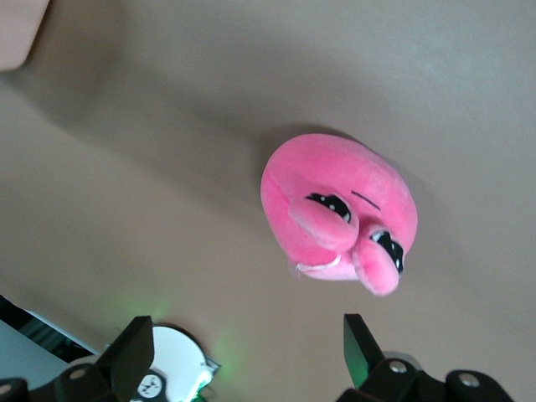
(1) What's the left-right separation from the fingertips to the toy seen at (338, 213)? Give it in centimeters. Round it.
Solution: right by 7 cm
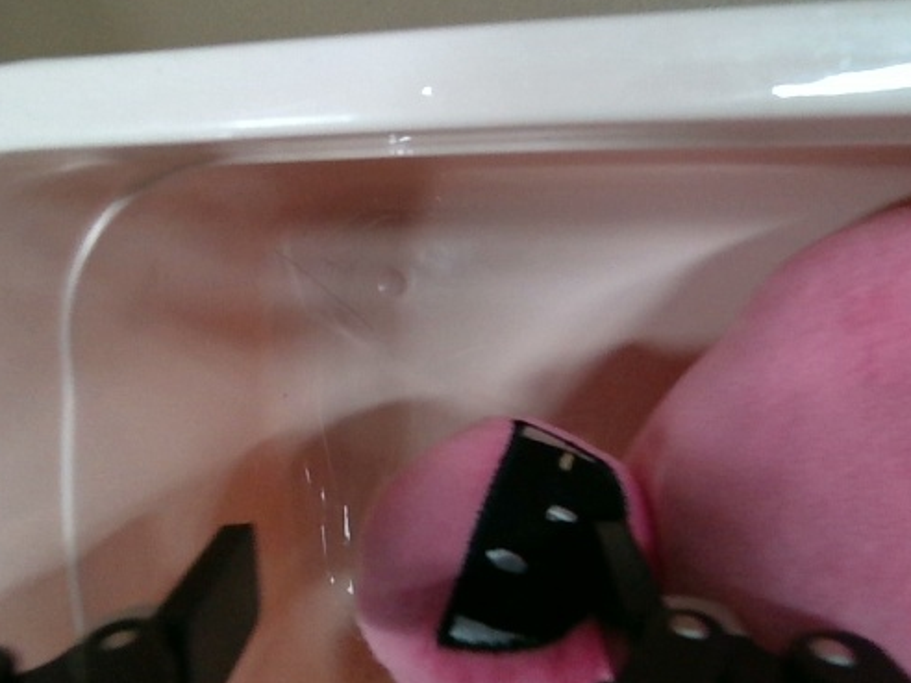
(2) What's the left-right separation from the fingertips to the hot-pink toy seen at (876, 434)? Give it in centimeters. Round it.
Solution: right by 8 cm
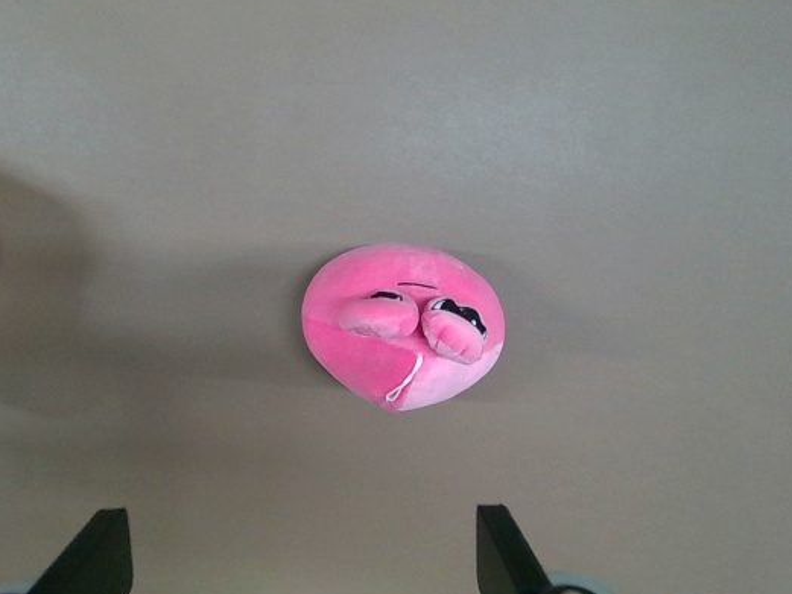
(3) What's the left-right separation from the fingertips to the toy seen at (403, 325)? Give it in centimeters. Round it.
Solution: right by 6 cm
